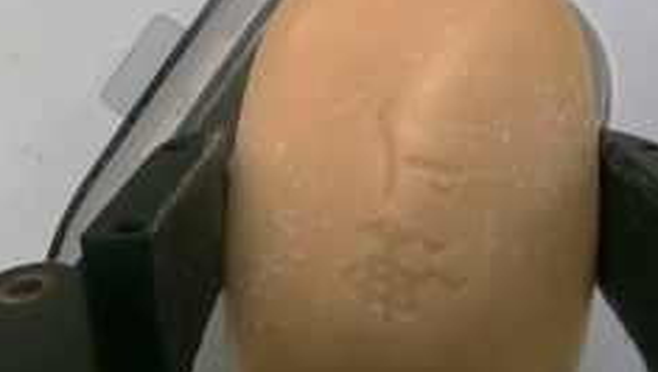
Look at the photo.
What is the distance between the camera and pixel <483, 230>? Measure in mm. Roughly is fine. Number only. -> 78
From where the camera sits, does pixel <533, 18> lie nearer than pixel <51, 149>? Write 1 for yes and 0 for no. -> 1
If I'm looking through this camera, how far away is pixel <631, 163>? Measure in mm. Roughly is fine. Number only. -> 90
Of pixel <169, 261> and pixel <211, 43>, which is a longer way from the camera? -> pixel <211, 43>
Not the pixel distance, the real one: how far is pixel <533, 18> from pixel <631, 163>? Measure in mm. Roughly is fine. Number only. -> 27
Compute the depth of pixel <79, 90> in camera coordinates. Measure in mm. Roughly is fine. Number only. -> 187
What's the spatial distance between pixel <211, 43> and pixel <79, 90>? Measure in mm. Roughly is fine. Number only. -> 86
